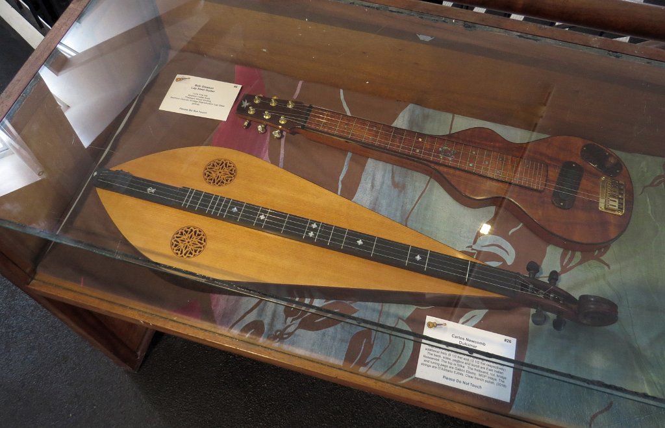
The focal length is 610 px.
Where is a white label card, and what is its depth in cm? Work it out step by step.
Position in the image: (466, 363)
Opposite edges: (422, 344), (511, 376)
Apparent size = √((511 - 422)² + (376 - 344)²) = 95 px
True size ≈ 14.5 cm
Distance from the camera = focal length × true size / apparent size = 610 × 14.5 / 95 = 93.1 cm
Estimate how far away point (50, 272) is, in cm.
102.2
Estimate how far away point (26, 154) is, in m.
0.971
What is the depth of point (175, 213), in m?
1.007
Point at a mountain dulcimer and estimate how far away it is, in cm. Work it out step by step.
Position in the image: (301, 234)
Opposite edges: (98, 182), (616, 318)
Apparent size = √((616 - 98)² + (318 - 182)²) = 536 px
True size ≈ 85.6 cm
Distance from the camera = focal length × true size / apparent size = 610 × 85.6 / 536 = 97.4 cm
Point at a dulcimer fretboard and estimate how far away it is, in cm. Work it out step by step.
Position in the image: (327, 235)
Opposite edges: (94, 176), (566, 298)
Apparent size = √((566 - 94)² + (298 - 176)²) = 488 px
True size ≈ 77.8 cm
Distance from the camera = focal length × true size / apparent size = 610 × 77.8 / 488 = 97.2 cm
